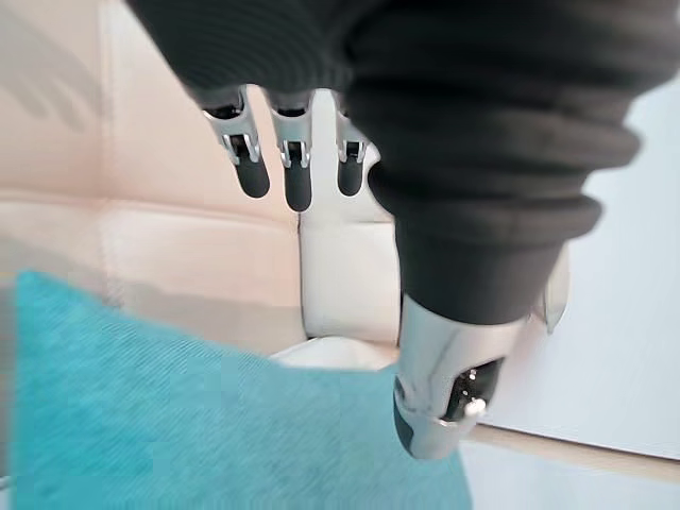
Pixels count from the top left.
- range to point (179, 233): 31.0 centimeters
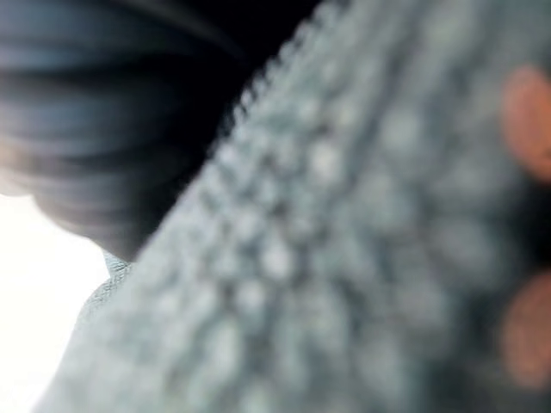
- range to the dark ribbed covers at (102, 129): 4.6 centimeters
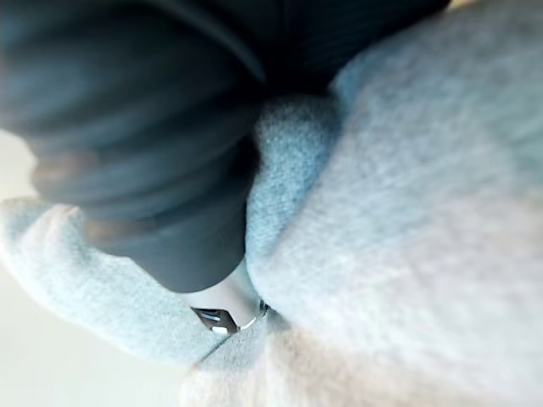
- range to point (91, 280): 8.2 centimeters
